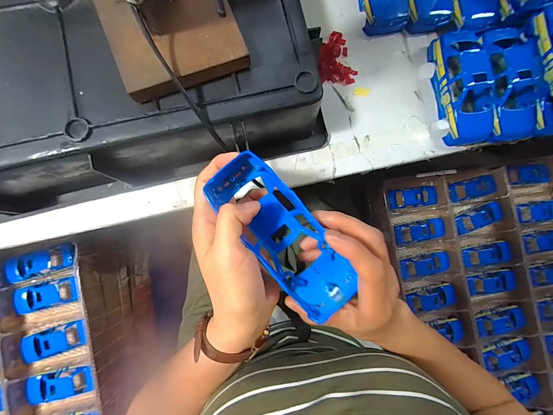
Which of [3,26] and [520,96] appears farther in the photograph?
[520,96]

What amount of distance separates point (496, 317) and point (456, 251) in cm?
19.8

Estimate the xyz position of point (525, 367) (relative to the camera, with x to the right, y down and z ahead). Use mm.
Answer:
(625, 400, 660)

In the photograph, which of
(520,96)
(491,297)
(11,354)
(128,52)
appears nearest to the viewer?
(128,52)

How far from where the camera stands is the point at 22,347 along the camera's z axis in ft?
1.580

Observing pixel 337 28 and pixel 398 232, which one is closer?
pixel 337 28

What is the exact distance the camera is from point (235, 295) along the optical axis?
0.173 metres

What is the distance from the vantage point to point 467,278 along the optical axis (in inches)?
24.86

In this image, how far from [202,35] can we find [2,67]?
0.170m

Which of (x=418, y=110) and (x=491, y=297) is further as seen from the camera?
(x=491, y=297)

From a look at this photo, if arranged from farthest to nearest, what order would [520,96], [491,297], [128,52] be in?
[491,297] → [520,96] → [128,52]

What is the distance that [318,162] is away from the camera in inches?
12.40

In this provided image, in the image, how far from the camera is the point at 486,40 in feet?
1.038

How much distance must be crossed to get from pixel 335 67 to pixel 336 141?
0.091 metres

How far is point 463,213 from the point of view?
2.153ft

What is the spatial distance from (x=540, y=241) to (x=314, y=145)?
0.724m

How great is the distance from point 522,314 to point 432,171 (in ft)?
1.292

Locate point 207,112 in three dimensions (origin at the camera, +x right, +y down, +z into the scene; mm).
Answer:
(-58, -80, 221)

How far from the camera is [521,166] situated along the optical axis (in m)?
0.678

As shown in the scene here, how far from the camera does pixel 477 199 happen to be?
674 millimetres

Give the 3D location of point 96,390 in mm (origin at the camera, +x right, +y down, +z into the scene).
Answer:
(-315, 322, 461)

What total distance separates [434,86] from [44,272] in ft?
2.299

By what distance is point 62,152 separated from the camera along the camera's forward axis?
0.212 metres
